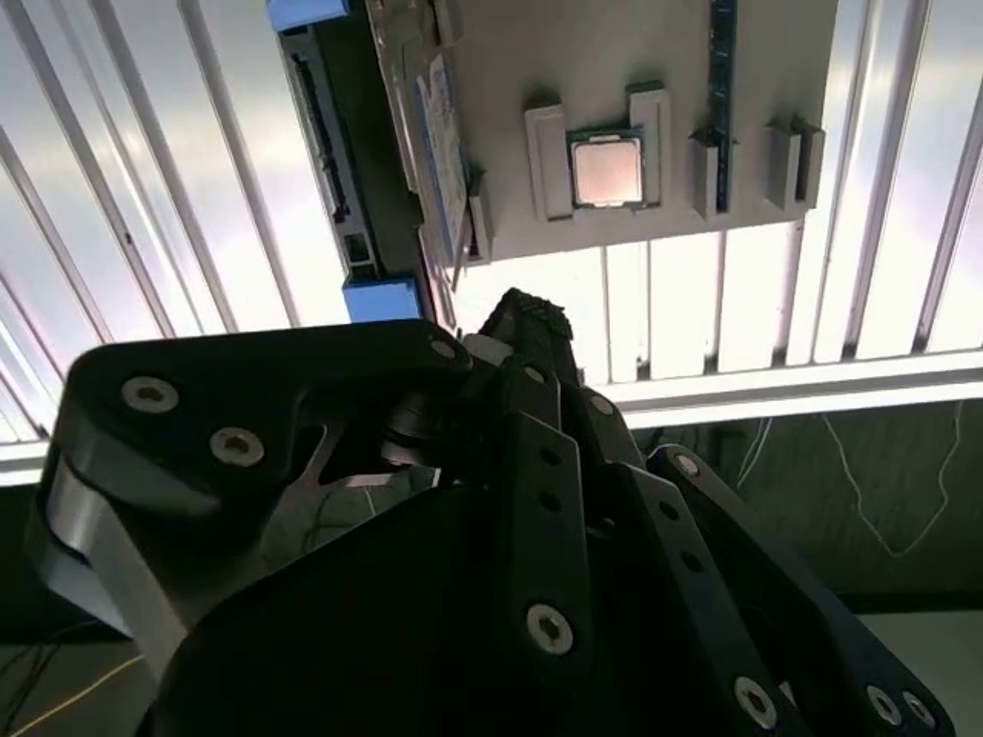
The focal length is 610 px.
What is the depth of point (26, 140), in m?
0.307
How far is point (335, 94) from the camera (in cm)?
14.6
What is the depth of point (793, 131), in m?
0.271
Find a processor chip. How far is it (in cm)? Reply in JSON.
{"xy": [605, 160], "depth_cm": 28.6}
